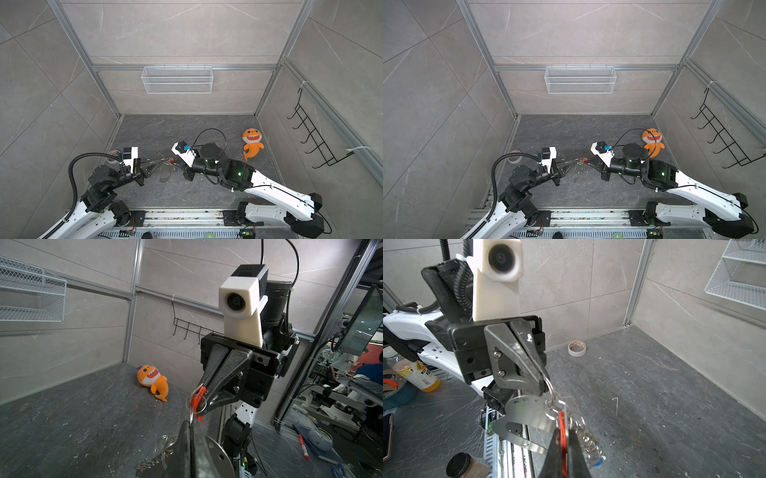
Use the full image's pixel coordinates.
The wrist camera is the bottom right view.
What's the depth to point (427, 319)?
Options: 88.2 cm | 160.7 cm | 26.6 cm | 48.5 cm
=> 26.6 cm
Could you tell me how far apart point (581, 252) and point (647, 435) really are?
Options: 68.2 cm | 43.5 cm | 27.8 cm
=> 68.2 cm
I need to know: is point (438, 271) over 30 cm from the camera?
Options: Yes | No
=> No
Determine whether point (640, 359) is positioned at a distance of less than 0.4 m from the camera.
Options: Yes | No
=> No
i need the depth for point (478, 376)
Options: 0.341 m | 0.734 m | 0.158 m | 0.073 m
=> 0.158 m
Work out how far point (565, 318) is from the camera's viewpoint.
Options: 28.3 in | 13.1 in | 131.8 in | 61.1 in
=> 28.3 in
